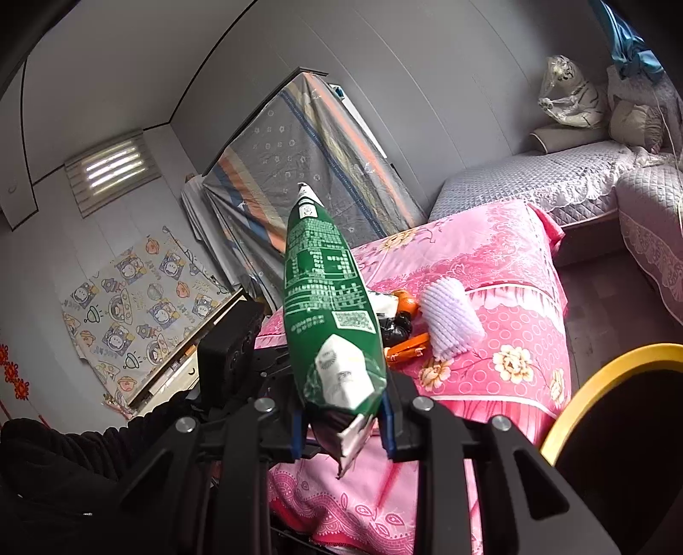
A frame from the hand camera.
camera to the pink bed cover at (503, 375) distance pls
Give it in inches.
8.7
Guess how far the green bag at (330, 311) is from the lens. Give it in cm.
9.3
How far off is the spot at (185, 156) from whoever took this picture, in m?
2.661
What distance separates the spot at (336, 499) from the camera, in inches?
7.5
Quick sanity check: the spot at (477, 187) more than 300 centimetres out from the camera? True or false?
False.
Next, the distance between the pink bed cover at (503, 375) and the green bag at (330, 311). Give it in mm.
225
